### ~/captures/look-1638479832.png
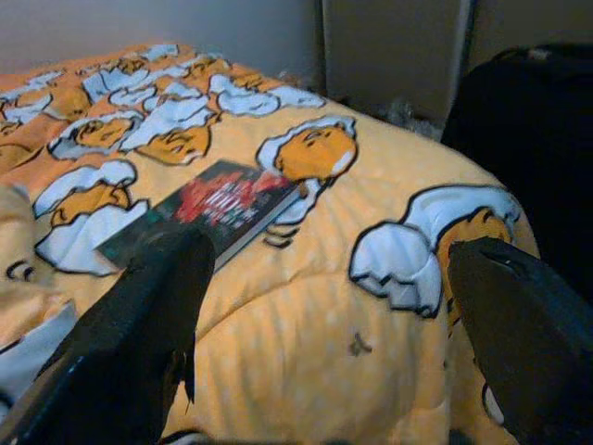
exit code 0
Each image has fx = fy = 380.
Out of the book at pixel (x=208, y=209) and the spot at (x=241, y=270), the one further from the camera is the book at pixel (x=208, y=209).
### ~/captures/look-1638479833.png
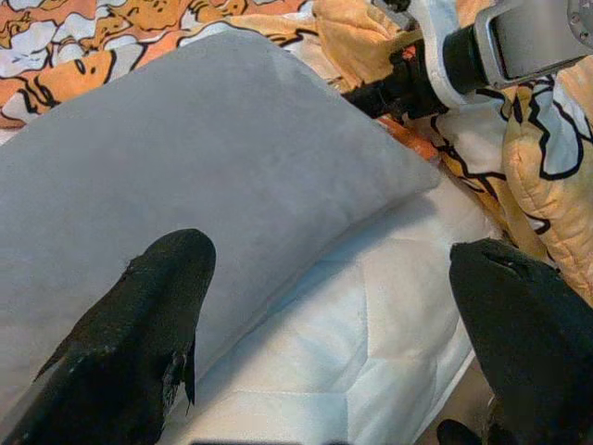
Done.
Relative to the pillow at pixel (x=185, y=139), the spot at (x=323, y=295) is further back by 8.3 cm.
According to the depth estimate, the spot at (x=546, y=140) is 31.1 cm from the camera.
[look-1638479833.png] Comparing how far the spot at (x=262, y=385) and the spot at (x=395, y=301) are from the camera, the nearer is the spot at (x=262, y=385).
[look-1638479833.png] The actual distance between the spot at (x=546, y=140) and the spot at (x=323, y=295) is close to 22.6 cm.
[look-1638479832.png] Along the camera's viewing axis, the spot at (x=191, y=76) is 81.6 cm out.
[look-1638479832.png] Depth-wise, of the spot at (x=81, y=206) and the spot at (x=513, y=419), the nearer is the spot at (x=513, y=419).
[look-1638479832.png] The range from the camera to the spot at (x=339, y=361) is 33.9 cm.
